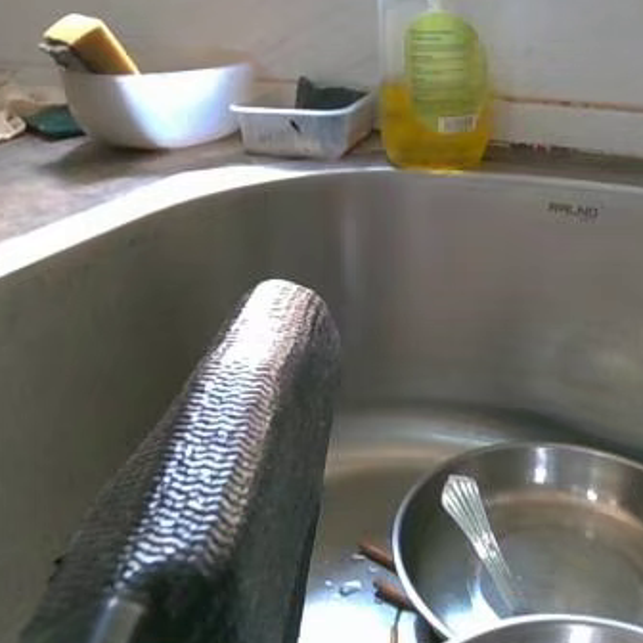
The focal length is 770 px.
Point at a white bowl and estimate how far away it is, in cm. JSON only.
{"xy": [178, 110], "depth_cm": 51.5}
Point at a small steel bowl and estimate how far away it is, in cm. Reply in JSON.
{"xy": [605, 540], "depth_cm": 44.3}
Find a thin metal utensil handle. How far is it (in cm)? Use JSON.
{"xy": [460, 494], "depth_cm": 37.1}
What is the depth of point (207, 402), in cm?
6.8
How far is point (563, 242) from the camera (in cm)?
47.6
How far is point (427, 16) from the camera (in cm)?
45.6
